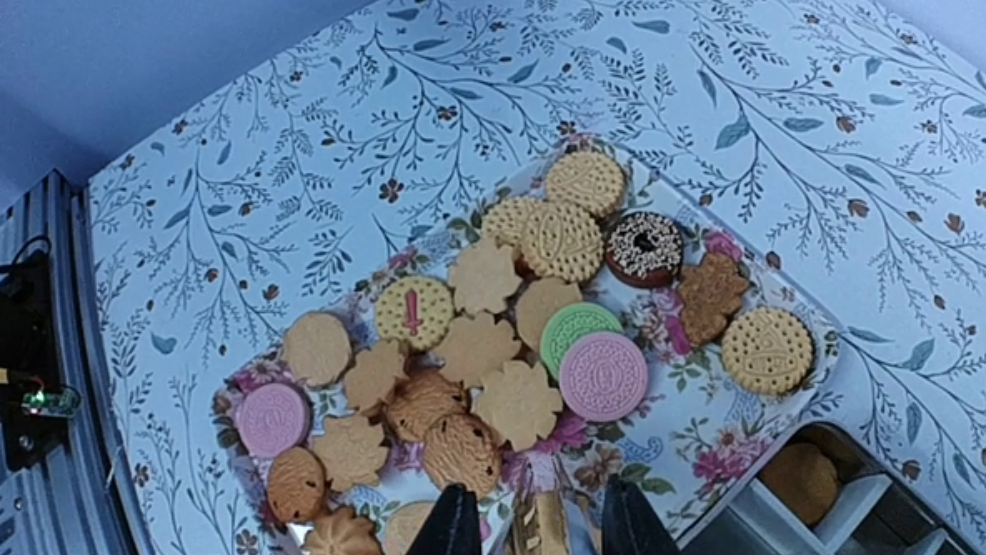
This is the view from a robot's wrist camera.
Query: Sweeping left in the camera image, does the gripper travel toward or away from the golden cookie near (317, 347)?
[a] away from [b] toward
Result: [b]
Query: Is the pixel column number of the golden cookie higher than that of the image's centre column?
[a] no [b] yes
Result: [a]
